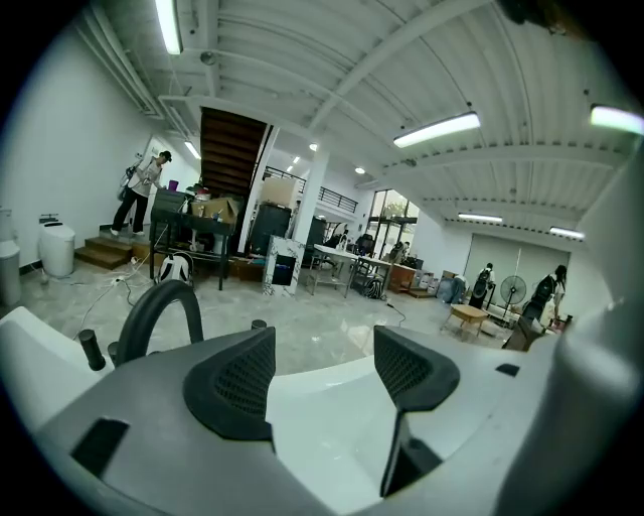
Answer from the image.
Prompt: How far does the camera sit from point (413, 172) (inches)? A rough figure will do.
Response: approximately 115 in

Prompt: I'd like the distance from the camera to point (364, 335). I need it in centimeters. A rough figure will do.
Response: approximately 166 cm

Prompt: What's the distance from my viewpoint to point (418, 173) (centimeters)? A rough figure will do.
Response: approximately 288 cm

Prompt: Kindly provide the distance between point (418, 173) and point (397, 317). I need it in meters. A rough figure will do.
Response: approximately 3.09 m

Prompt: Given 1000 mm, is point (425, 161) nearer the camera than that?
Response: no

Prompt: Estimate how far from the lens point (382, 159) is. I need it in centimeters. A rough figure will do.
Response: approximately 286 cm

